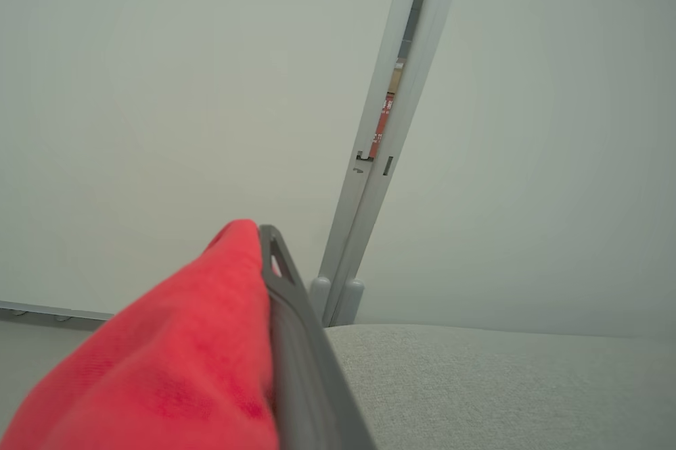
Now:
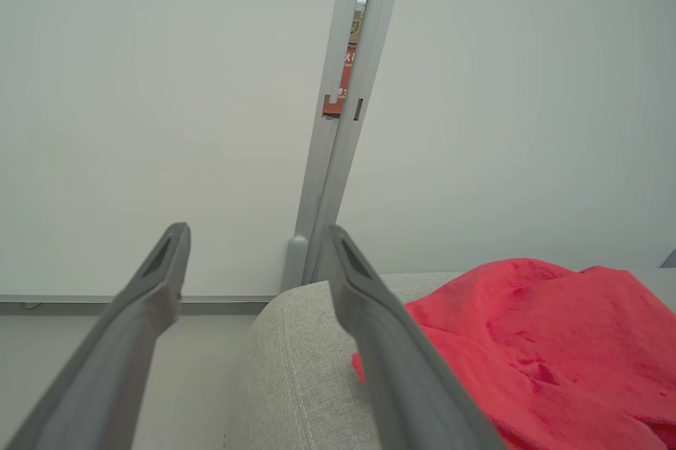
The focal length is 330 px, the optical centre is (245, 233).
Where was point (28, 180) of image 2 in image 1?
[81, 204]
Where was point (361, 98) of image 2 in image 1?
[391, 155]
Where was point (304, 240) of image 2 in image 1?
[327, 281]
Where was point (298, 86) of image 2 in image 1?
[333, 141]
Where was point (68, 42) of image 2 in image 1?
[135, 90]
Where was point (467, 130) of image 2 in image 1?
[490, 192]
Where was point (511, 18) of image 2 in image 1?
[535, 94]
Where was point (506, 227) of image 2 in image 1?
[526, 285]
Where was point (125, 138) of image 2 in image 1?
[173, 175]
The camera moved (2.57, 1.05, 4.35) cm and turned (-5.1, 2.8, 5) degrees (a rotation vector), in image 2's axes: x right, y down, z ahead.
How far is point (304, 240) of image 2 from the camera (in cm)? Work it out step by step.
Same point in image 1: (327, 281)
Lens distortion: small
With the camera's turn undone = (327, 281) rotated by (5.1, -2.8, -5) degrees = (312, 245)
Parallax in x = 312 - 304 = 8 px, too small to triangulate
Depth by eye ≈ 65.7 cm
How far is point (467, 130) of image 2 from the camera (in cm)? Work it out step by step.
Same point in image 1: (490, 192)
Lens distortion: small
With the camera's turn undone = (490, 192) rotated by (5.1, -2.8, -5) degrees = (464, 143)
Parallax in y = 143 - 130 = 13 px
Pixels from centre = 143 - 233 = -90 px
Depth = (focal length * move down - pixels from centre * move ahead) / parallax = (330 * 1.05 - (-90) * 4.35) / 13 = (346.5 - (-391.5)) / 13 = 738 / 13 = 56.8 cm
